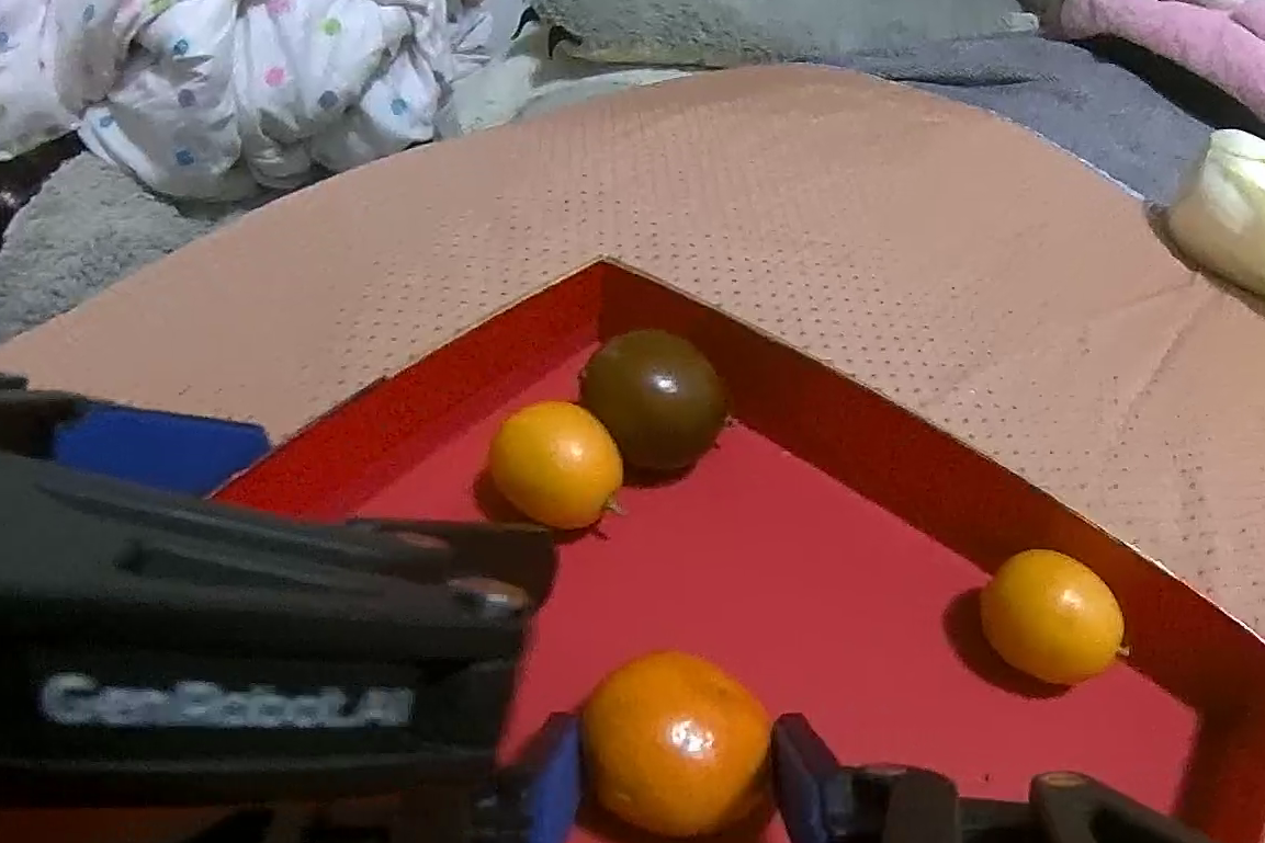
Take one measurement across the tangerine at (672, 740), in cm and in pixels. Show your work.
Real size ≈ 3.5 cm
Endpoints: (653, 835), (690, 655)
Apparent size = sqrt((690 - 653)^2 + (835 - 655)^2) = 184 px
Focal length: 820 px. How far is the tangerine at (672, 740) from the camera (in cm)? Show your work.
Distance = focal length * real size / apparent size = 820 * 3.5 / 184 = 15.6 cm
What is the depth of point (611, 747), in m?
0.15
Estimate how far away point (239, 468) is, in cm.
17.1
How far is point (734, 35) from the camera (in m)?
0.76
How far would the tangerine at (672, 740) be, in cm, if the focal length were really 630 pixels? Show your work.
Distance = focal length * real size / apparent size = 630 * 3.5 / 184 = 12.0 cm
